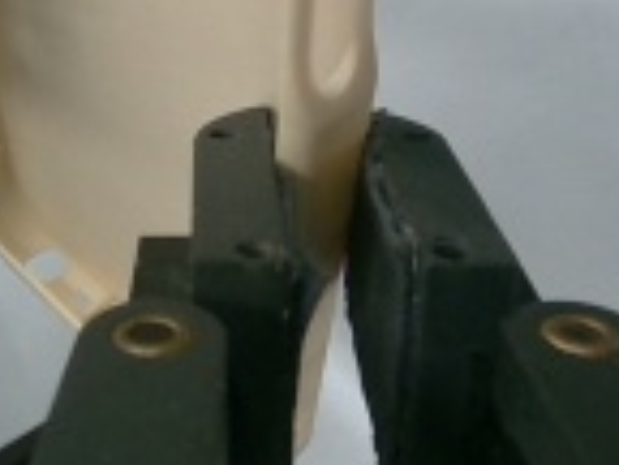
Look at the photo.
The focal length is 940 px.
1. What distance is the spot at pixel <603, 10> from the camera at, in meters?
0.22 meters
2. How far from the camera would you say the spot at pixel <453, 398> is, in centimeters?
8 centimeters
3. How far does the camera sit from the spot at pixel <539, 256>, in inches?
8 inches
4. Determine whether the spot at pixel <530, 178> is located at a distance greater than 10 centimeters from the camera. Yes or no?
yes
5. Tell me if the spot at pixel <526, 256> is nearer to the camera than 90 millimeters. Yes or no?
no
